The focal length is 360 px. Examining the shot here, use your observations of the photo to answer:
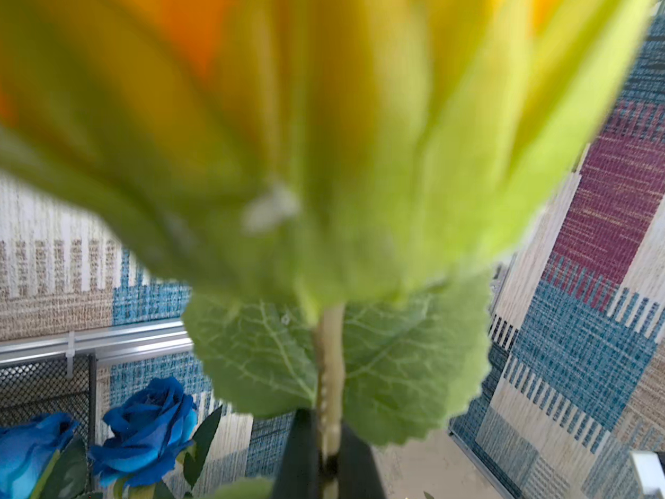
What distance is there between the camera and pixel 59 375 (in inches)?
15.65

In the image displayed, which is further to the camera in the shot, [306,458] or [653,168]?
[653,168]

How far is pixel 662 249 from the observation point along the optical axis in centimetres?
59.1

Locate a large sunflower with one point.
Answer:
(329, 356)

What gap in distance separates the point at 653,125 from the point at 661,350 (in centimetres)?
36.2

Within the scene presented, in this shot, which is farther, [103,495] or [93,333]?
[93,333]

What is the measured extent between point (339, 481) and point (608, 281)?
78.9cm

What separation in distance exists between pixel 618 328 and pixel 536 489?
40.2 centimetres

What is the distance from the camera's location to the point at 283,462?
77mm

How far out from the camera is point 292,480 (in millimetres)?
71

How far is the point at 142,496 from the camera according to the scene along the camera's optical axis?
0.25 meters

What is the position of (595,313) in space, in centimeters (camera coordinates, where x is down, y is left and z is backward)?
(11.4, -51.1, -68.8)

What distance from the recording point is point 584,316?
70.7cm

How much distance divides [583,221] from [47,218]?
84.9cm

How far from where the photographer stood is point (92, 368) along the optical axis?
0.41 m

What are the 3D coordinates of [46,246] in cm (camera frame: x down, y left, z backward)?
(-0.5, 28.6, -36.6)

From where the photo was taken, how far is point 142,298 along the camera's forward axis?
44.3 cm

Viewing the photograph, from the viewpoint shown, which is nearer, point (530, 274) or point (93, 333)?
point (93, 333)
